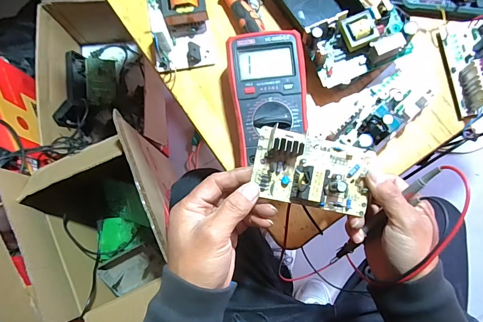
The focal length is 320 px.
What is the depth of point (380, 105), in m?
0.38
